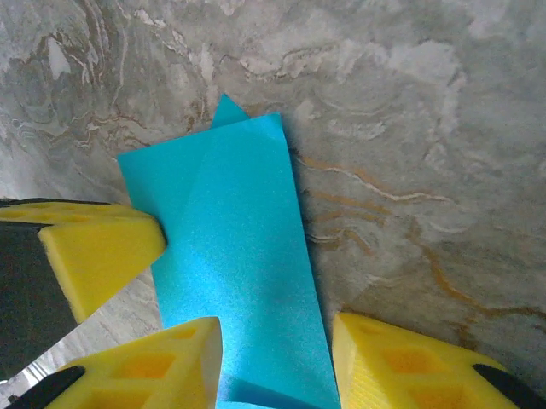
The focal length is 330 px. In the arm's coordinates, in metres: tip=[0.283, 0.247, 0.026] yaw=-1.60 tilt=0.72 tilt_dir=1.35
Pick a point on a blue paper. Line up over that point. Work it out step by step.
Blue paper: pixel (217, 185)
Where the gripper would land: (295, 316)
Offset right in the picture ~ -0.029 m
Offset up in the picture ~ 0.036 m
Picture right, in the arm's axes = (cos(yaw), sin(yaw)) = (cos(-1.60), sin(-1.60)) = (-0.029, -1.000)
Picture up, in the arm's axes = (-sin(yaw), cos(yaw)) = (1.000, -0.029)
Move = offset right * picture right + offset up * picture up = -0.029 * (-0.029, -1.000) + 0.036 * (1.000, -0.029) = (0.037, 0.028) m
Goal = tip + move = (0.283, 0.247) + (0.037, 0.028) = (0.320, 0.275) m
Length of the move = sqrt(0.037**2 + 0.028**2) = 0.046 m
Lined up before the move (within 0.02 m)? 0.046 >= 0.02, so no
